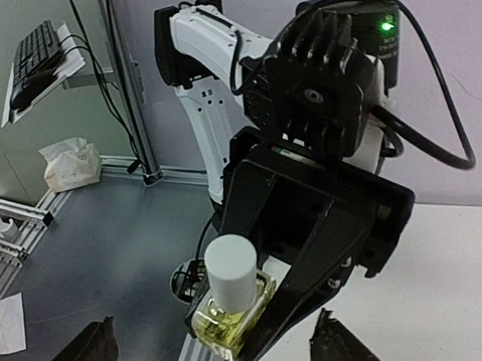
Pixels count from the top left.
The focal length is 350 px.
Ignoring sideways offset, the bottle is ahead of the fingertips along the tool axis by 0.5 inches.
In the plane at right angles to the fingers, the tool must move to align with the bottle by 0.2 inches right and 0.2 inches up.
In the gripper's forward direction, the gap from the tips to the white cap measures 0.7 inches.
To aim directly at the white cap, the end effector must shift, in its own camera frame, up.
